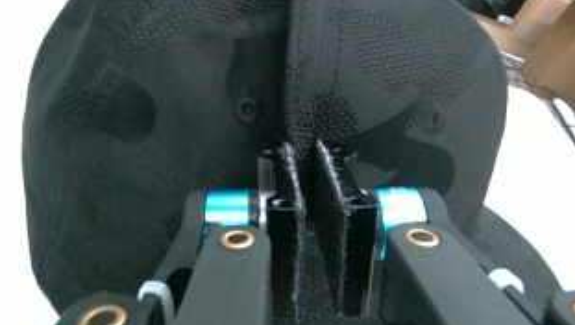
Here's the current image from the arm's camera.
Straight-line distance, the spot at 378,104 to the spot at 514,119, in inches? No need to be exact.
15 inches

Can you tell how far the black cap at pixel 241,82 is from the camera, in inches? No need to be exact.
4 inches

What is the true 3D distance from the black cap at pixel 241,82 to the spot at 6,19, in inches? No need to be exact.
11 inches

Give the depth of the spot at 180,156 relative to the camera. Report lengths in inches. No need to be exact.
4 inches

